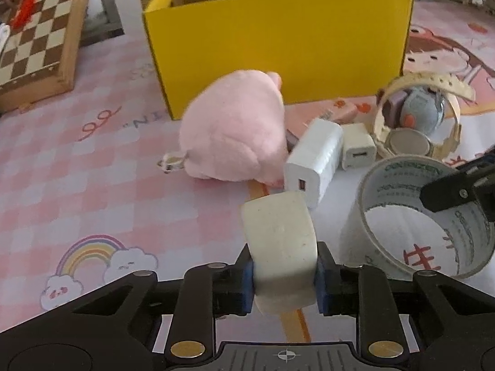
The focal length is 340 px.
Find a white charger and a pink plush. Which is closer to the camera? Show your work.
White charger: at (358, 145), depth ≈ 26.1 cm
Pink plush: at (233, 125), depth ≈ 21.9 cm
Depths: 21.9 < 26.1
Closer: pink plush
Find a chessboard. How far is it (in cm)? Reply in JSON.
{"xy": [36, 64], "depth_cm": 35.1}
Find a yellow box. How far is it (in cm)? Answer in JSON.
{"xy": [323, 18], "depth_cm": 27.2}
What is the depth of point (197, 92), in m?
0.309
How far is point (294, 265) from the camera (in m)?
0.123
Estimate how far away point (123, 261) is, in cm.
22.2
